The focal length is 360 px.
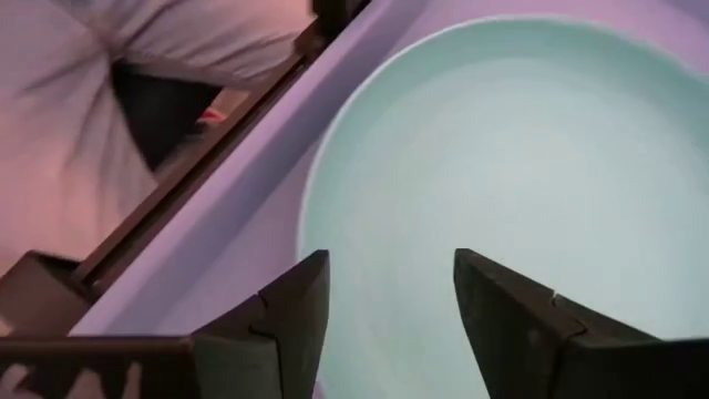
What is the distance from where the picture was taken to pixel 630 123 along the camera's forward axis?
195 millimetres

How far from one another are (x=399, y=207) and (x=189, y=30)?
38.9cm

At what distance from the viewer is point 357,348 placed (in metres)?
0.15

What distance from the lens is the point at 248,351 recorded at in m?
0.05

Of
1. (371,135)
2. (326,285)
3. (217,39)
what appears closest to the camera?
(326,285)

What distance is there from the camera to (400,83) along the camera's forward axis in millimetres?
178

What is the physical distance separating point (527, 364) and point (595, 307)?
0.461 ft

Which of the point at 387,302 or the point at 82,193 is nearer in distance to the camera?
the point at 387,302

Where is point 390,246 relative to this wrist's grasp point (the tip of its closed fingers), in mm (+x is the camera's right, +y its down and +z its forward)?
(6, 3, 62)

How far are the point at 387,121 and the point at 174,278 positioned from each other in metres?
0.12

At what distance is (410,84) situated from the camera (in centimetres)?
18.1

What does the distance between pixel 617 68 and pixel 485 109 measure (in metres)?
0.07

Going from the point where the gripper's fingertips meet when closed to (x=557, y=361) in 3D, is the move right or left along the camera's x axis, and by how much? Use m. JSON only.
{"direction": "right", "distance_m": 0.023}

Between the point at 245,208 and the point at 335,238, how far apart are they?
45 mm

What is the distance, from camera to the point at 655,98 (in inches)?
7.54

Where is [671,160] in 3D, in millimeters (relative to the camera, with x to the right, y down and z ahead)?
(173, -23, 193)

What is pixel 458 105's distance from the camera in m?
0.19

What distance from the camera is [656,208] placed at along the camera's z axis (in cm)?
18.9

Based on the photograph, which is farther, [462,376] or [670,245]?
[670,245]

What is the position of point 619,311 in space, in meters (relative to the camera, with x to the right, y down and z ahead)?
(0.132, 0.055, 0.176)

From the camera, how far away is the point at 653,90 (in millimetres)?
190

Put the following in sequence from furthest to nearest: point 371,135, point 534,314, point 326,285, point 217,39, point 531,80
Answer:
point 217,39, point 531,80, point 371,135, point 326,285, point 534,314

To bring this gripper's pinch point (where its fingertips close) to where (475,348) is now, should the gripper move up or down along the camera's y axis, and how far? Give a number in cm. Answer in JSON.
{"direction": "down", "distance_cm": 1.9}

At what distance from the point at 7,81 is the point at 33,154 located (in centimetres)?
7.3

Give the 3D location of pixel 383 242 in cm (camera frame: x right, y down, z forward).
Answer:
(1.3, 1.9, 17.1)

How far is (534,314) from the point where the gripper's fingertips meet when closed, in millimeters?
49

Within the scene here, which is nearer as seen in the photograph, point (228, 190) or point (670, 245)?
point (228, 190)
